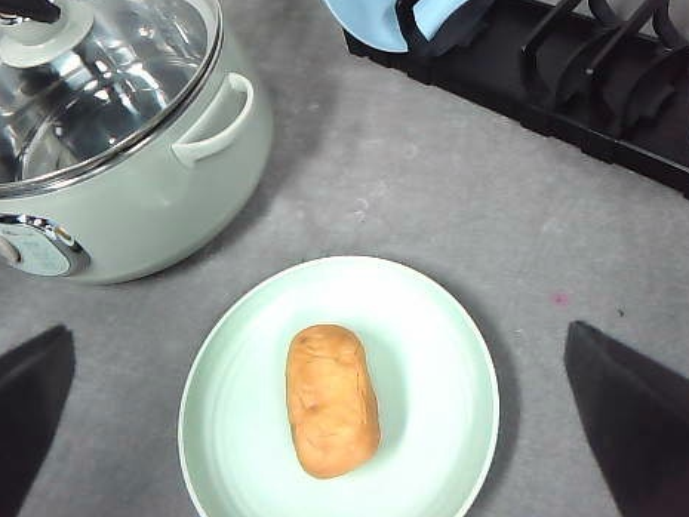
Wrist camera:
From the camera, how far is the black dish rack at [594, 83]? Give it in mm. Depth: 462 mm.
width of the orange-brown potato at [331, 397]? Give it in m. I'd estimate 0.051 m.
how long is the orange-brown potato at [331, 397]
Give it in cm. 8.7 cm.
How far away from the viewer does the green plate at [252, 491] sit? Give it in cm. It's about 40.8 cm away.
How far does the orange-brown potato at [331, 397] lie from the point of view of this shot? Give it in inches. I'd say 15.1 in.
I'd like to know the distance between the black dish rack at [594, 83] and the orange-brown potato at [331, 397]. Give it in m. It comes to 0.276 m.
